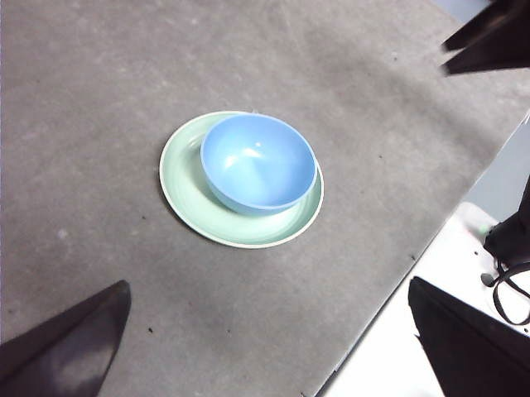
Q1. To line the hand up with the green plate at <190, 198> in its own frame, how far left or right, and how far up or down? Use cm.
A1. 9.4 cm left and 8.0 cm down

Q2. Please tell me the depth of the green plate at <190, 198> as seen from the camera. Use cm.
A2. 43.4 cm

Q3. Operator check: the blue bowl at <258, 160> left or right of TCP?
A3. Left

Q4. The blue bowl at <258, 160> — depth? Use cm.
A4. 48.5 cm

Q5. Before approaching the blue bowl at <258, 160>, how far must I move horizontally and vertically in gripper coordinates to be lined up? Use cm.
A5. 1.7 cm left and 5.3 cm down

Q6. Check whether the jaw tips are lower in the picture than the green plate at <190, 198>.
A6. Yes

